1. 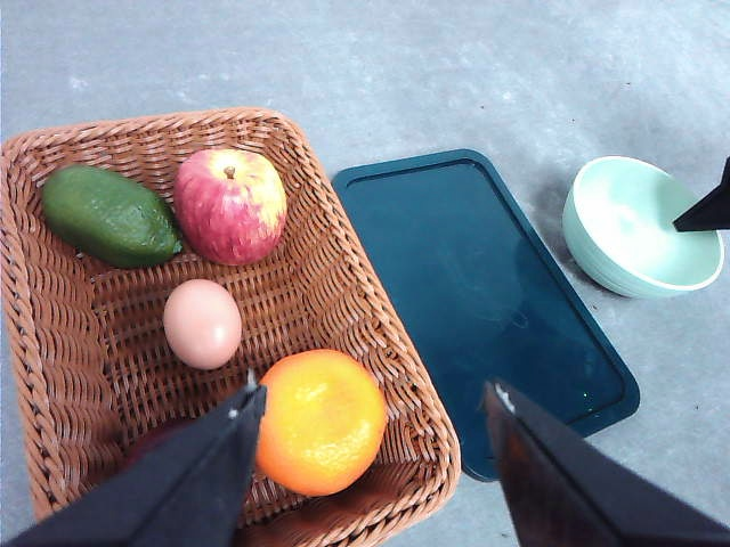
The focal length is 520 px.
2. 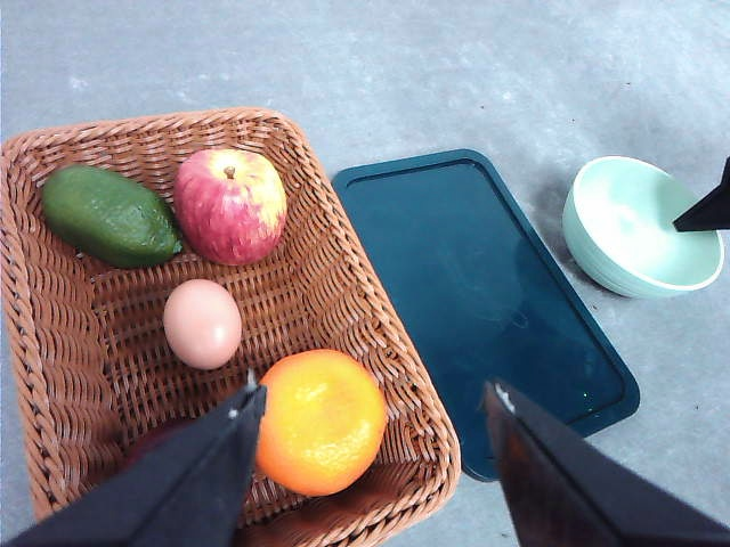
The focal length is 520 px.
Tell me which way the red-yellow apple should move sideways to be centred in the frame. right
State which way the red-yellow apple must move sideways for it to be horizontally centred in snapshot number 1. right
